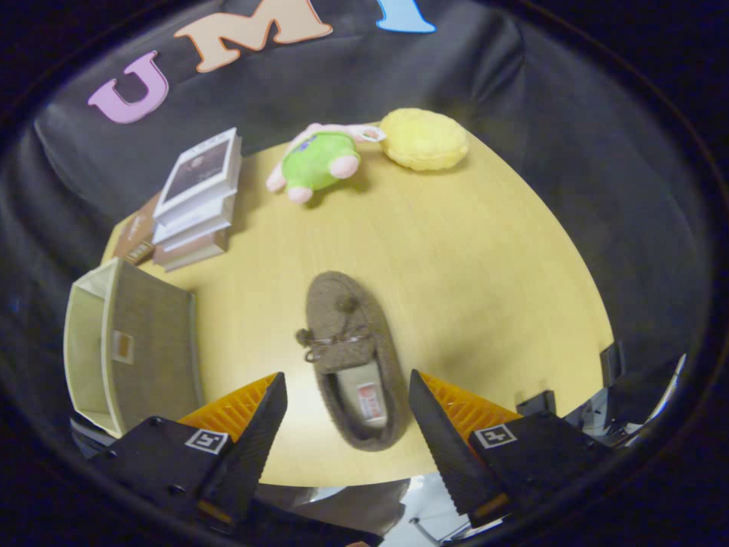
> closer to camera: the yellow cushion @ column 424, row 138 or the spot at column 377, row 466?
[A] the spot at column 377, row 466 [B] the yellow cushion @ column 424, row 138
[A]
> What's the length of the vector from the yellow cushion @ column 424, row 138 to the plush toy @ column 318, row 164?
[A] 2.0 cm [B] 4.2 cm [C] 18.8 cm [D] 8.9 cm
[C]
> Check whether the distance from the camera to the plush toy @ column 318, row 164 is below 64 cm.
[A] Yes [B] No
[A]
> Quick one: how much further out is the spot at column 507, row 150 than the spot at column 202, row 366?
[A] 27.6 cm [B] 47.4 cm
[B]
> Along the viewing direction, how far away is the spot at column 474, row 368?
[A] 57.1 cm [B] 26.7 cm
[B]
> I'm wondering how far the spot at column 507, row 150 is from the spot at column 452, row 265.
[A] 85.3 cm [B] 25.1 cm [C] 46.3 cm [D] 157.1 cm
[A]
> The spot at column 440, row 177: more than 100 cm from the lens or not?
[A] No [B] Yes
[A]
> Which is farther out, the spot at column 452, row 265 or the spot at column 377, row 186?
[A] the spot at column 452, row 265 [B] the spot at column 377, row 186
[B]
